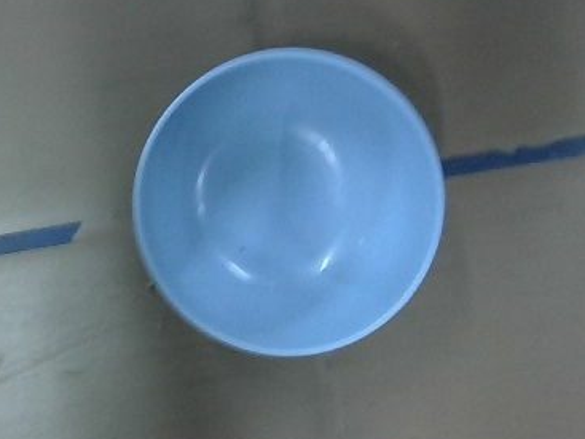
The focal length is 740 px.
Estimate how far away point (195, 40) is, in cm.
36.9
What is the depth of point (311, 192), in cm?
36.6
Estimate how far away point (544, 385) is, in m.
0.392
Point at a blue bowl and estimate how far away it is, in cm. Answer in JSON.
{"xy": [289, 187], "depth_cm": 36.7}
